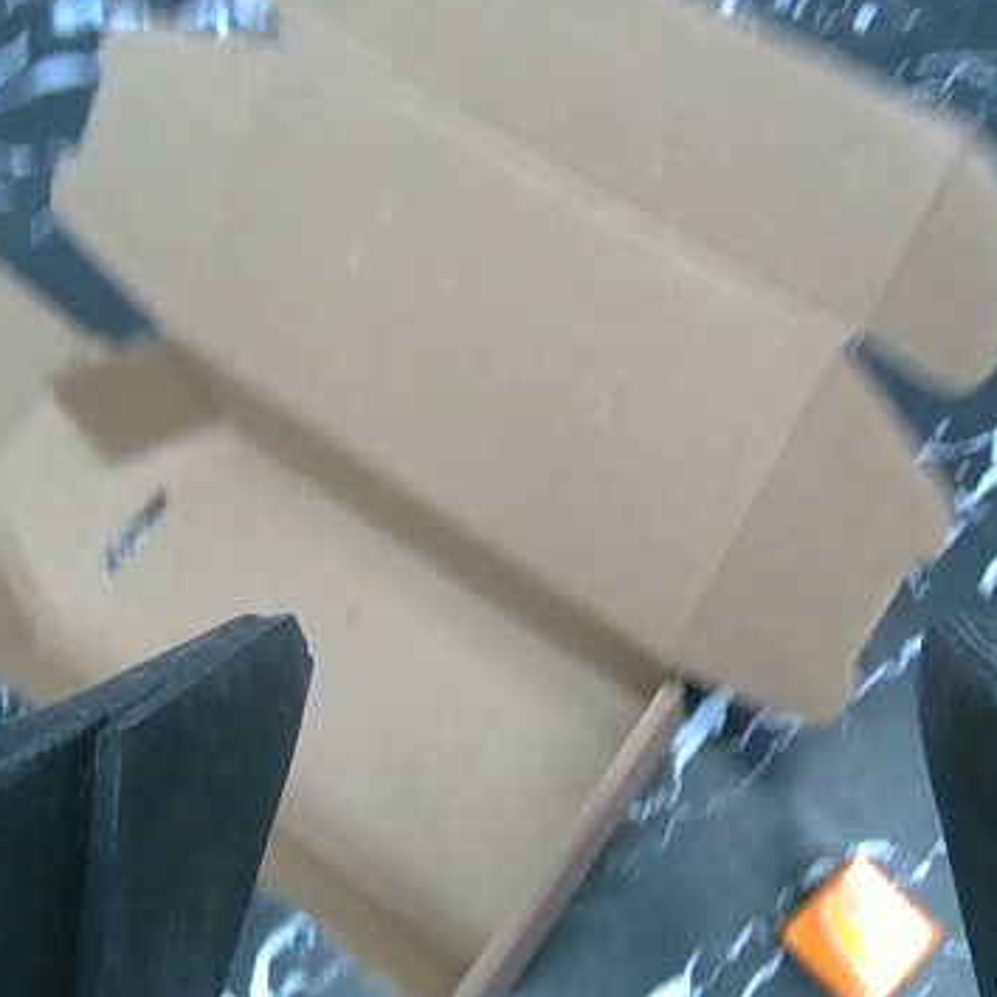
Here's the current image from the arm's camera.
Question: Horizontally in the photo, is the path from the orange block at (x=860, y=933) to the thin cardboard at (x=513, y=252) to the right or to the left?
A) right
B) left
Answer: B

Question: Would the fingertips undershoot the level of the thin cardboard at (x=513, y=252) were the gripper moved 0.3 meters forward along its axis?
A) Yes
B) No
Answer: B

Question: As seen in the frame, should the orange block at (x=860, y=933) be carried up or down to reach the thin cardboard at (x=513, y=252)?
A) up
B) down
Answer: A

